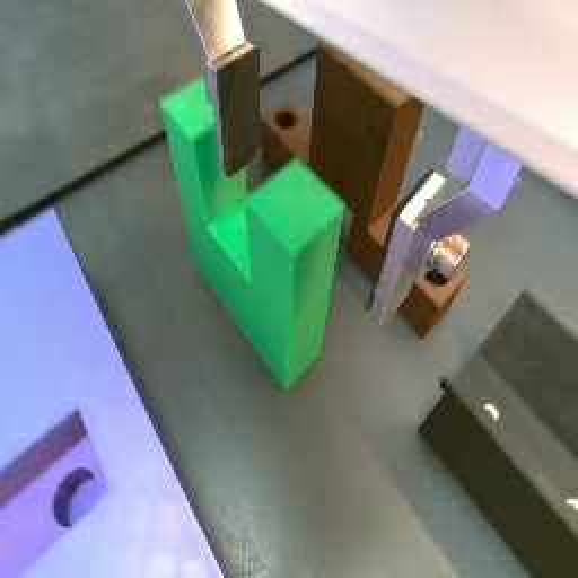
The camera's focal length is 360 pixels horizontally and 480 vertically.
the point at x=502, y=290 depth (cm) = 25.6
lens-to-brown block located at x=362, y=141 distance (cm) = 20.9
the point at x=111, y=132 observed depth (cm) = 29.2
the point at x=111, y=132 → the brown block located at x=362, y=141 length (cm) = 20.9
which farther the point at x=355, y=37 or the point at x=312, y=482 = point at x=312, y=482
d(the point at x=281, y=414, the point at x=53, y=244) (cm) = 14.7
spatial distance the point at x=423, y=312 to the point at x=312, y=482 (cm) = 10.4
